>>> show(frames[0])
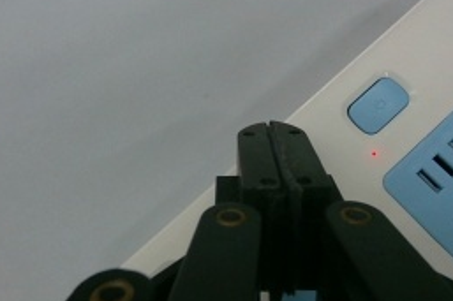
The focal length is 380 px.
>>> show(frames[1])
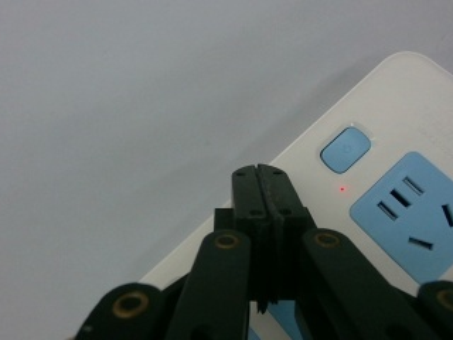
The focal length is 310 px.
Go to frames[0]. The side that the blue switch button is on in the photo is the right.
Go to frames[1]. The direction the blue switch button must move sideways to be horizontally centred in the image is left.
